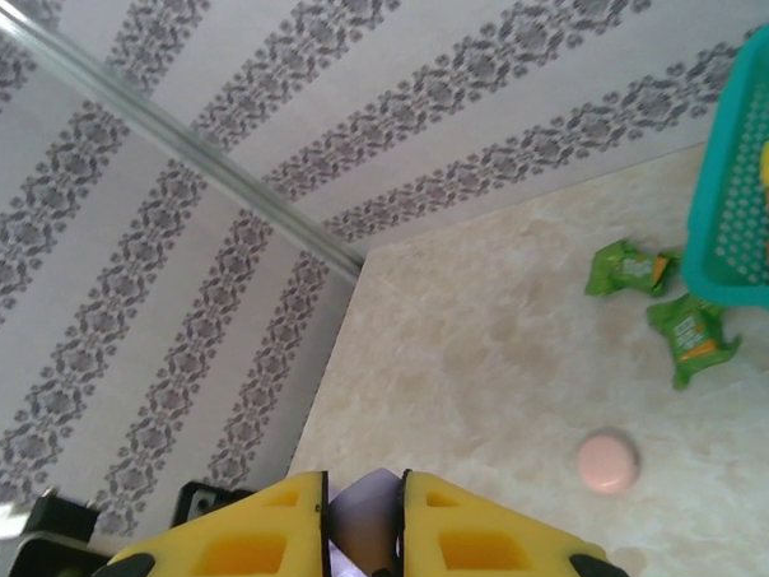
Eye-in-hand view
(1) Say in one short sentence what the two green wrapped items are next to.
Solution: The two green wrapped items are next to the teal basket.
(2) How far does the TCP still need to travel forward to reach the level of the round pale pink case at x=606, y=463?
Solution: 24.9 cm
(3) Does the round pale pink case at x=606, y=463 lie on the left-hand or right-hand side of the gripper?
Solution: right
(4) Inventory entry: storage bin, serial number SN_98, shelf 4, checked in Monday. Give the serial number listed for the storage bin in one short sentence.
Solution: The storage bin's serial number is SN_98.
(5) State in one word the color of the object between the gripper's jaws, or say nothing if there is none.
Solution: Purple
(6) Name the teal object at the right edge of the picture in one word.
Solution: Basket
